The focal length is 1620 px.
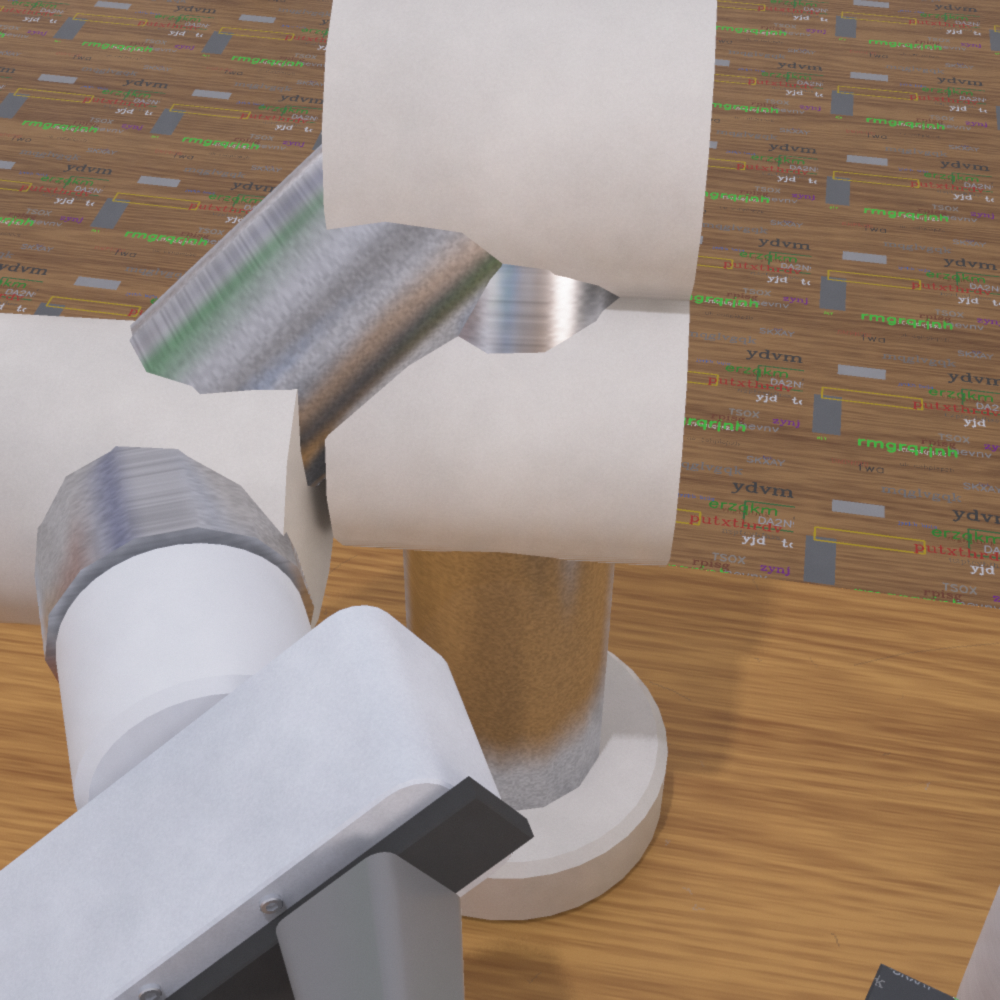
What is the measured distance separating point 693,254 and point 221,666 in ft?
0.548

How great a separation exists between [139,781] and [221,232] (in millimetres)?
1701

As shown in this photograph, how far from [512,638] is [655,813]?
123 mm

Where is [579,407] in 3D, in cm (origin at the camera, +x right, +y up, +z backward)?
(2.2, 2.6, -45.2)

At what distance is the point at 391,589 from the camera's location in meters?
0.712

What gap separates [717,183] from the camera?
6.882 ft

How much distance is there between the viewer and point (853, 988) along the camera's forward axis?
574mm

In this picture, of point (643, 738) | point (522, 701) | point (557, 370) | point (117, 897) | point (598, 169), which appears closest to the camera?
point (117, 897)

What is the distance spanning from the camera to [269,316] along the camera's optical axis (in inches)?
17.34

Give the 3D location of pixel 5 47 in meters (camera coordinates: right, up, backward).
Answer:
(-0.715, 0.654, -2.341)

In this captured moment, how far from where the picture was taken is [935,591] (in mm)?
1576

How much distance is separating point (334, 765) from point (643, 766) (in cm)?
27.7

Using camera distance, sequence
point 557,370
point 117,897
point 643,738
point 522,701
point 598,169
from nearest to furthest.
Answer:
1. point 117,897
2. point 598,169
3. point 557,370
4. point 522,701
5. point 643,738

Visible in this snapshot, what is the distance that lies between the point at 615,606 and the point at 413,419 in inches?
10.64

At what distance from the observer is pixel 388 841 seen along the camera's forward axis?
334 millimetres

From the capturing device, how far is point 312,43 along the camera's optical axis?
7.735ft

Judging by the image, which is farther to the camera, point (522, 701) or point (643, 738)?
point (643, 738)

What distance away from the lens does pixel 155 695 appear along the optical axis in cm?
37.1

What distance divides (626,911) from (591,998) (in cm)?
3.8

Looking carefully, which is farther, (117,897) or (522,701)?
(522,701)

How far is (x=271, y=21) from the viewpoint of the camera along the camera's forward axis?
240.5 cm

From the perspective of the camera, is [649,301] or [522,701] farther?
[522,701]

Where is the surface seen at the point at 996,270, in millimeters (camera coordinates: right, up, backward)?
(602, 278, -1964)
